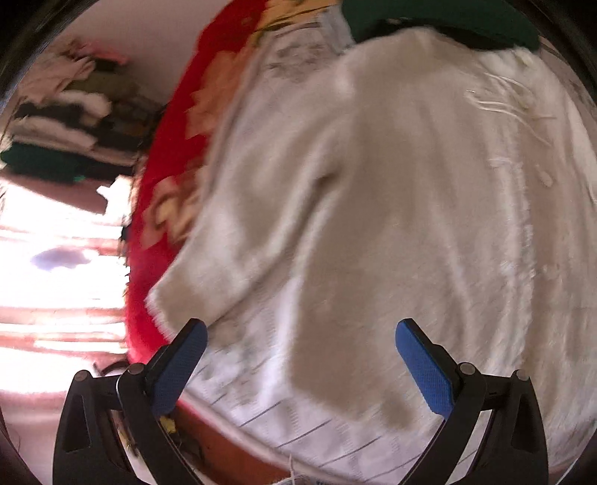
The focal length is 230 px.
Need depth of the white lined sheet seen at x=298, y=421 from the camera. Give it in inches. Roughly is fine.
It's 9 in away.
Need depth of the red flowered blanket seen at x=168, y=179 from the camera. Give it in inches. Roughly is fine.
It's 17 in away.
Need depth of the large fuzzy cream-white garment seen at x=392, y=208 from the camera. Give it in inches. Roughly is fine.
It's 9 in away.
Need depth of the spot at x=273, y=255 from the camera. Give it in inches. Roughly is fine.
It's 11 in away.
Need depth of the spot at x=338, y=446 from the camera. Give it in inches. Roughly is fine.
It's 8 in away.
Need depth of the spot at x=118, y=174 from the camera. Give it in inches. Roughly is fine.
It's 39 in away.
